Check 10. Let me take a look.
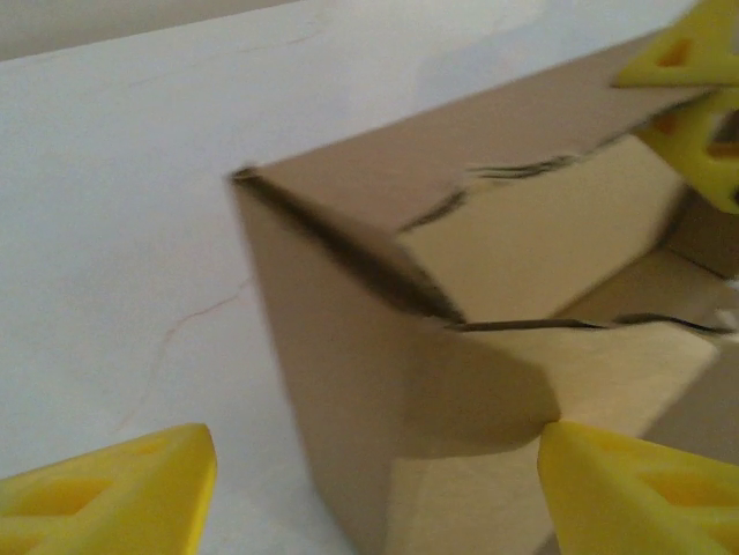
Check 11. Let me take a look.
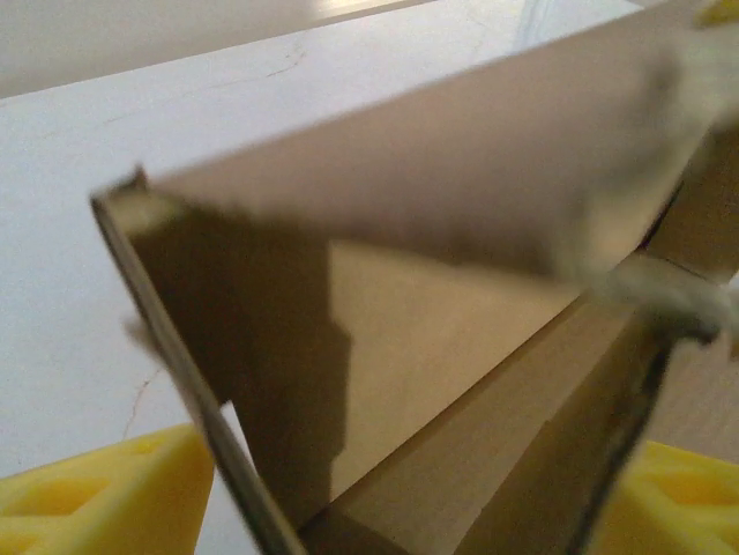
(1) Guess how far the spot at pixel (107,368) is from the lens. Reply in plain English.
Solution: The depth is 0.208 m.
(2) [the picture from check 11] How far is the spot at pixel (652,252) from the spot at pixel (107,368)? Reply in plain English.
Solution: Around 0.309 m.
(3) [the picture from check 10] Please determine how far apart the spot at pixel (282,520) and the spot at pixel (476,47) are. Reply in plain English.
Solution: Roughly 0.428 m in a straight line.
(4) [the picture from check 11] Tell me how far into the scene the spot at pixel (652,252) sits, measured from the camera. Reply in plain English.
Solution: Somewhere near 0.278 m.
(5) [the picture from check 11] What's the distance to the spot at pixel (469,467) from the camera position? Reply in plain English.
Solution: 0.187 m.
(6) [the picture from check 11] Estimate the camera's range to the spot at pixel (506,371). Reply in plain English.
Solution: Somewhere near 0.218 m.
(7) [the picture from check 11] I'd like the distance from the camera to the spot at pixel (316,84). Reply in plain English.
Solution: Looks like 0.393 m.
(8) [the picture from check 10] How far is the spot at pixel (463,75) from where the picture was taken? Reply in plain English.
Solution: 0.404 m.
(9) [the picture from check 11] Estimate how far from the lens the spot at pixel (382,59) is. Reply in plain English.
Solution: Maybe 0.434 m.
